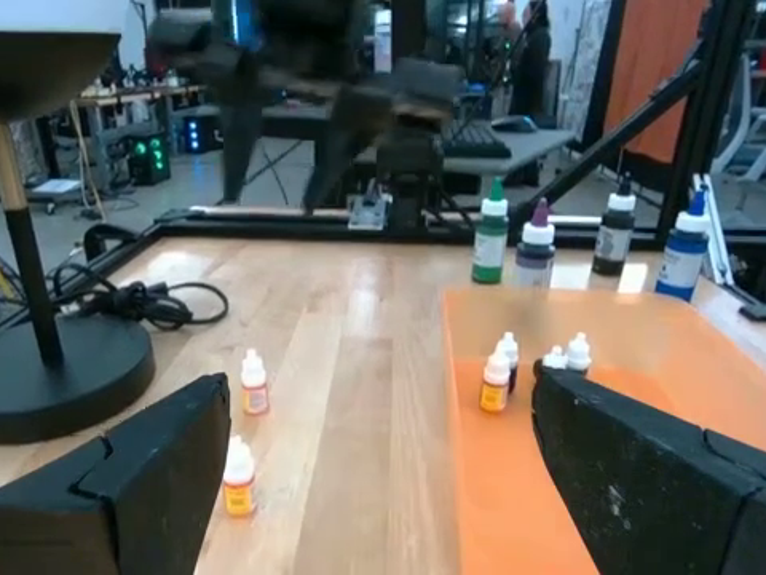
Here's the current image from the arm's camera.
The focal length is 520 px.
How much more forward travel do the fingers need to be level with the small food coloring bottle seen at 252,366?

236 mm

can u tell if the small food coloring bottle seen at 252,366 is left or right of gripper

left

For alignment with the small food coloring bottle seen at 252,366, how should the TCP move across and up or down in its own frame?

left by 66 mm, down by 122 mm

